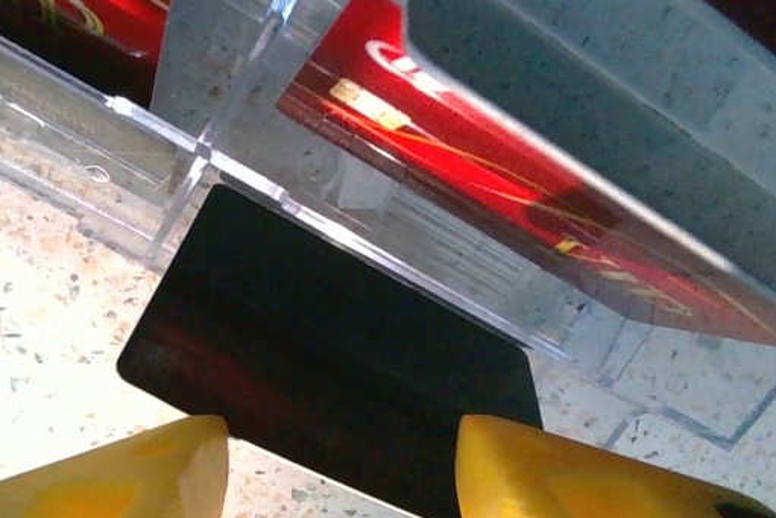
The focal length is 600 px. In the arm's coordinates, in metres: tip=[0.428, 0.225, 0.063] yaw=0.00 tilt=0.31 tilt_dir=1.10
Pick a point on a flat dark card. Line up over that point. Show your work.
Flat dark card: at (328, 371)
Spot straight below the gripper: (330, 415)
Gap right in the image: about 0.001 m
Gap up in the image: about 0.005 m
Image right, in the arm's axes = (cos(yaw), sin(yaw)) = (cos(0.00), sin(0.00)) = (1.000, 0.000)
Image up, in the arm's axes = (-sin(yaw), cos(yaw)) = (0.000, 1.000)
Move = gap right * image right + gap up * image up = 0.001 * (1.000, 0.000) + 0.005 * (0.000, 1.000) = (0.001, 0.005) m
New position = tip + move = (0.428, 0.225) + (0.001, 0.005) = (0.429, 0.230) m
Length of the move = sqrt(0.001^2 + 0.005^2) = 0.005 m
Lined up before moving (within 0.02 m)? 0.005 < 0.02, so yes
